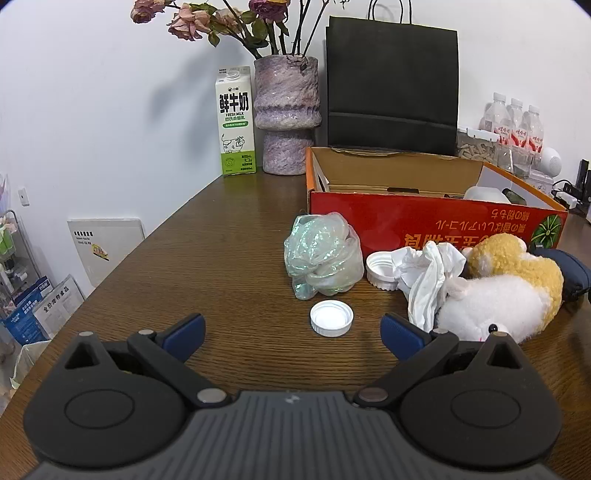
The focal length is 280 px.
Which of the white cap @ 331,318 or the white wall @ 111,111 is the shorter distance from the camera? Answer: the white cap
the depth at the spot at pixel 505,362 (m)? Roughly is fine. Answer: around 0.07 m
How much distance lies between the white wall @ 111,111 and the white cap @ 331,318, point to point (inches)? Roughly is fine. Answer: around 33 in
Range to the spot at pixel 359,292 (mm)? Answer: around 225 mm
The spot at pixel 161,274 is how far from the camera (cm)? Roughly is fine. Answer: around 26 cm
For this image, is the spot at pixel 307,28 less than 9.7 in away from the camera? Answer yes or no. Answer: no
